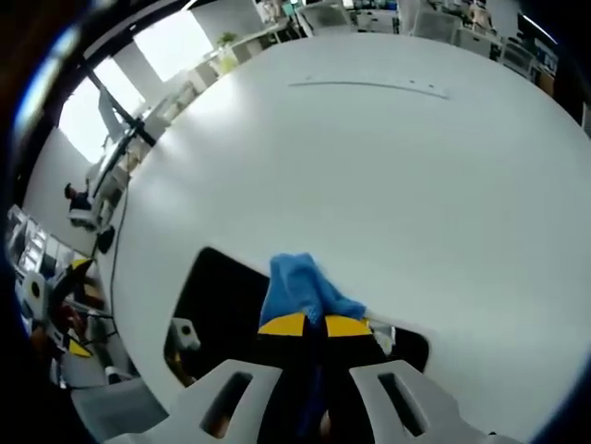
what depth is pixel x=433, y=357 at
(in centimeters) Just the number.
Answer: 9.5
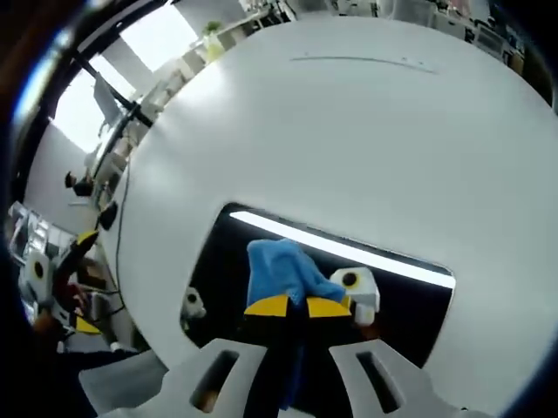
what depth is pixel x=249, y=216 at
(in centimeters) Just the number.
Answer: 17.2
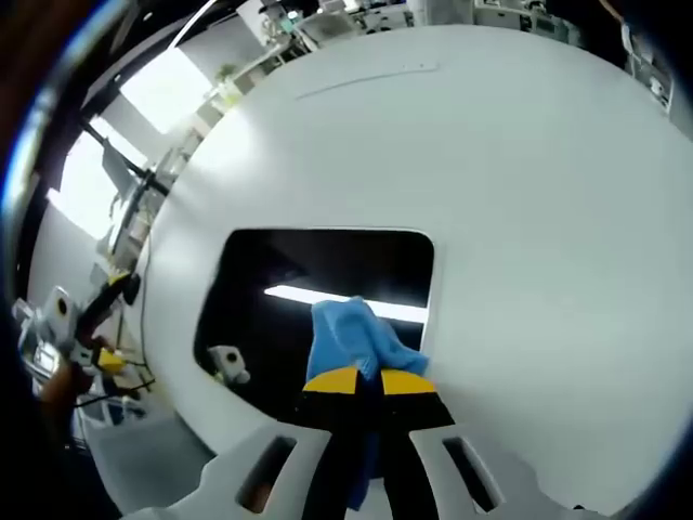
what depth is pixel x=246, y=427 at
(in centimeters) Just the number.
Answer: 14.7
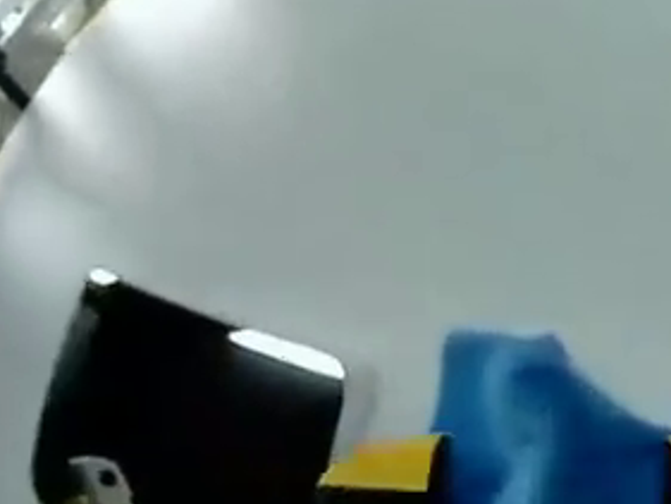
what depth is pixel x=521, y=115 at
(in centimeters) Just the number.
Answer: 21.7
